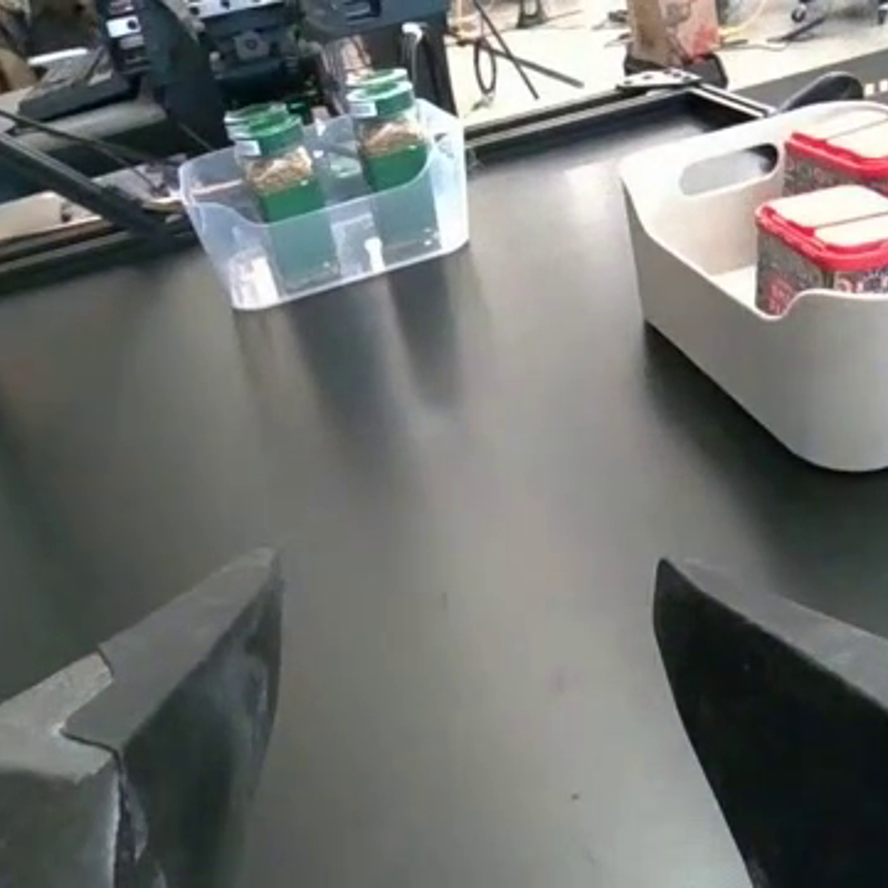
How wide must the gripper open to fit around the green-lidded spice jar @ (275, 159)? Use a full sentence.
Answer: Edge to edge, the green-lidded spice jar @ (275, 159) spans 0.043 metres.
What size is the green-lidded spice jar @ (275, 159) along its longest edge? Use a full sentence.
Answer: Judging from the image, the green-lidded spice jar @ (275, 159) is about 0.113 metres long.
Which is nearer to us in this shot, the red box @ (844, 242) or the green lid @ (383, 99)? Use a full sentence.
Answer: Between the green lid @ (383, 99) and the red box @ (844, 242), the nearer to the camera turns out to be the red box.
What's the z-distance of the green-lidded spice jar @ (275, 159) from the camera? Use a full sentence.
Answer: In camera coordinates, the green-lidded spice jar @ (275, 159) has a depth of 0.521 metres.
